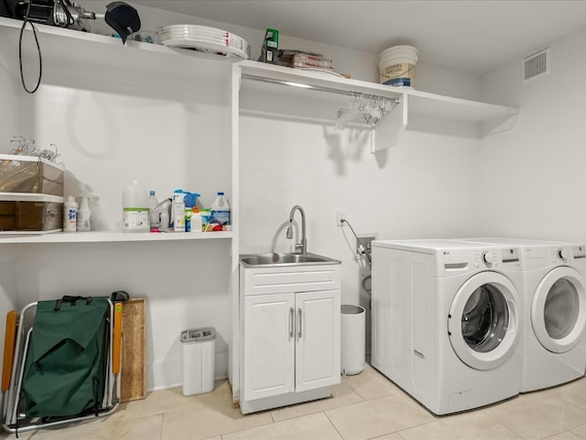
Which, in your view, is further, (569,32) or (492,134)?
(492,134)

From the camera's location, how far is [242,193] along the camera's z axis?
7.25ft

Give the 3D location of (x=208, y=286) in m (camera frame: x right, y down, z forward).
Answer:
(-0.57, 0.46, 2.12)

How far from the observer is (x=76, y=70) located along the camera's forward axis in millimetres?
1837

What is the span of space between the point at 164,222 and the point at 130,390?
40.7 inches

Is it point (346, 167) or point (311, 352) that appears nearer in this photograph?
point (311, 352)

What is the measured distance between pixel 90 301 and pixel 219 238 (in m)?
0.80

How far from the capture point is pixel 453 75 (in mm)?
2872

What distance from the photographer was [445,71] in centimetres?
283

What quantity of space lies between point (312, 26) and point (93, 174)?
177cm

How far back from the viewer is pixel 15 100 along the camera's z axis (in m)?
1.73

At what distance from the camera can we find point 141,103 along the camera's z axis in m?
1.97

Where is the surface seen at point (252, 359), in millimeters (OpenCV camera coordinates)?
(-221, 764, 1710)

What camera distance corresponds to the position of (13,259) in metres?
1.72

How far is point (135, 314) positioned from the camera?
1.91m

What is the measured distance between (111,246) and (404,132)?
2.39m

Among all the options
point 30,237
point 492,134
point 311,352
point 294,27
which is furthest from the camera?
point 492,134

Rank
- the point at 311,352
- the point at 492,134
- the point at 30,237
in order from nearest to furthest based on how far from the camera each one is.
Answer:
the point at 30,237, the point at 311,352, the point at 492,134

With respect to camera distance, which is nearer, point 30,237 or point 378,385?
point 30,237

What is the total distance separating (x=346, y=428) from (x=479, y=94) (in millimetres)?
3073

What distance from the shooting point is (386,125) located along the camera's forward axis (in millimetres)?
2400

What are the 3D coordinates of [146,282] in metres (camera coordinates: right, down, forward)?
(-0.93, 0.40, 1.99)

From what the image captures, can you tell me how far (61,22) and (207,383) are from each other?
6.97 ft
